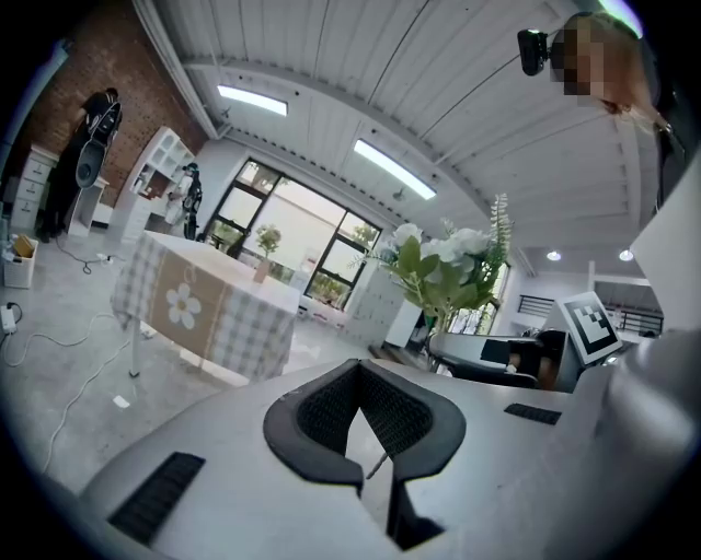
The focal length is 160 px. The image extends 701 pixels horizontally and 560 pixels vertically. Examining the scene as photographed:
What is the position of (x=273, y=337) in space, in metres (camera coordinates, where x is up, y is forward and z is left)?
(-0.223, 0.581, 0.311)

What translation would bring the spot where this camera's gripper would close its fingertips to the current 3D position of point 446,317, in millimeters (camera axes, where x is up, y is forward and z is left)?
(12, 55, -93)

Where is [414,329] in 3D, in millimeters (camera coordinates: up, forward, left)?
(-1154, 3595, -1394)

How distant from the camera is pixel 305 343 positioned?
7.100ft

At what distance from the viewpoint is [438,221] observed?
294.6 cm

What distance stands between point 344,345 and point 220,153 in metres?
4.832

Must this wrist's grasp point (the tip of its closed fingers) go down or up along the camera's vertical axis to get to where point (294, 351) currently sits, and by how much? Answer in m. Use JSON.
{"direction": "down", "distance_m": 0.815}

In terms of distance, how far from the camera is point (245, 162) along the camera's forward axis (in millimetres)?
2905

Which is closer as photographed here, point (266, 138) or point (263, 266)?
point (263, 266)

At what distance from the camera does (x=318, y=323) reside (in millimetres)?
3063

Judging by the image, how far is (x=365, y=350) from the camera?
2.951 m

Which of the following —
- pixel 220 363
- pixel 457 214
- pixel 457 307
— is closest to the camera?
pixel 457 307

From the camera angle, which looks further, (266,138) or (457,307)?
(266,138)

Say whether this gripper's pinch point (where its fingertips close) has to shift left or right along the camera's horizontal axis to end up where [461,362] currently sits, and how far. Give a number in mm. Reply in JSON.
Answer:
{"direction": "right", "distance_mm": 86}

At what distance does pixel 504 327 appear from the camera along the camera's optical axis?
15.024 ft

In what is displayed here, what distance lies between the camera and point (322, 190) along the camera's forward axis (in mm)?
3349

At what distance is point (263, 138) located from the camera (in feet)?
8.485

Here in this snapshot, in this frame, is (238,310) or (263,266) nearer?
(238,310)

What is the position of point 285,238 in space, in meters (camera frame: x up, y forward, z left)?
(0.865, 3.288, 1.447)

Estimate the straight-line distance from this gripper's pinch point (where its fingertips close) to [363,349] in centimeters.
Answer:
309.5

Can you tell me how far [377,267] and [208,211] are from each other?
3.678 metres

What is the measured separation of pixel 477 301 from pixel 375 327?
317.9 cm

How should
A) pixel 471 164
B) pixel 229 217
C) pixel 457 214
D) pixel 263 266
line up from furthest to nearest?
pixel 229 217 > pixel 457 214 > pixel 471 164 > pixel 263 266

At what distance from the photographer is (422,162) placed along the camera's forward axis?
72.54 inches

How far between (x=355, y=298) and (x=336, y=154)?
2.698m

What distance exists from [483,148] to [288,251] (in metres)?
3.573

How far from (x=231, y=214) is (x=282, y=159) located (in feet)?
5.263
